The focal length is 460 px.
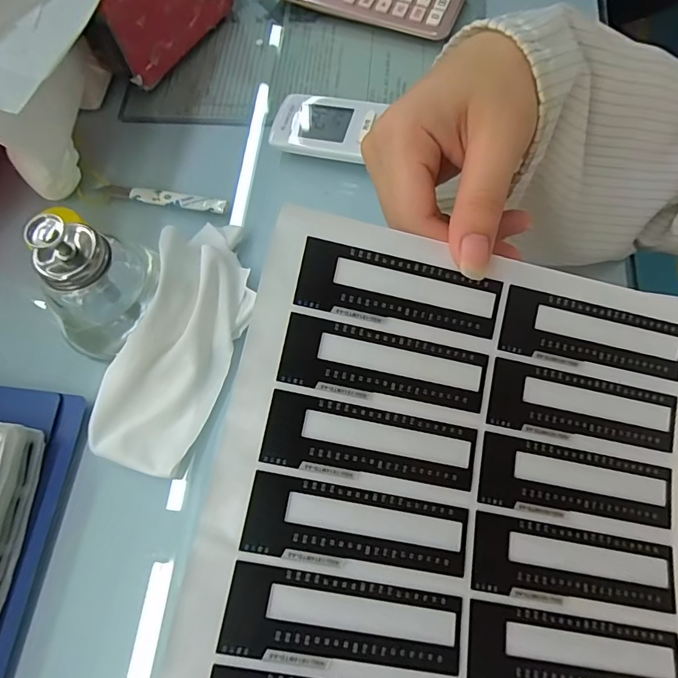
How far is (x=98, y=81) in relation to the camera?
1.311ft

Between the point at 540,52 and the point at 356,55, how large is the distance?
25.2 cm

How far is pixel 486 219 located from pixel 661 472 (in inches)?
5.37

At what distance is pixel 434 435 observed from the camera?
194 millimetres

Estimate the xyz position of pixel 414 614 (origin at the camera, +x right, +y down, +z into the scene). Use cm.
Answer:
(2.8, 10.3, 17.3)

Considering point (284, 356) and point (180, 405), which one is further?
point (180, 405)

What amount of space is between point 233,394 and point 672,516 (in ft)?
0.641

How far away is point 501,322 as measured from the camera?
0.667 feet

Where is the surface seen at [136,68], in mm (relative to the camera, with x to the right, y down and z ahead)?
(-162, -216, 372)

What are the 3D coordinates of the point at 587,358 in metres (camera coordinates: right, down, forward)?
(0.111, 0.008, 0.207)

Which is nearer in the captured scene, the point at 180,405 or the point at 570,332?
the point at 570,332

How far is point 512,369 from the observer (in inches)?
7.99

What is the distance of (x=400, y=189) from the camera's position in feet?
0.652

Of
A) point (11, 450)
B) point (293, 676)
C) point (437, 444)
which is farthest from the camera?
point (11, 450)

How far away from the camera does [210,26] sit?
1.376 feet

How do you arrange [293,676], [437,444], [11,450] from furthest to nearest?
[11,450], [437,444], [293,676]

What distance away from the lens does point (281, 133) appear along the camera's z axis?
357mm

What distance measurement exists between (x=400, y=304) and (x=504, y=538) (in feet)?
0.343

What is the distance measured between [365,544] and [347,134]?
0.285 m

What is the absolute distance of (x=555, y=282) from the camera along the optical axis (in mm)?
206

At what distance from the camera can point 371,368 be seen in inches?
7.68

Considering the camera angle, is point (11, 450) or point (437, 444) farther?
point (11, 450)

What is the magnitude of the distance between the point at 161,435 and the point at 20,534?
9.9 centimetres
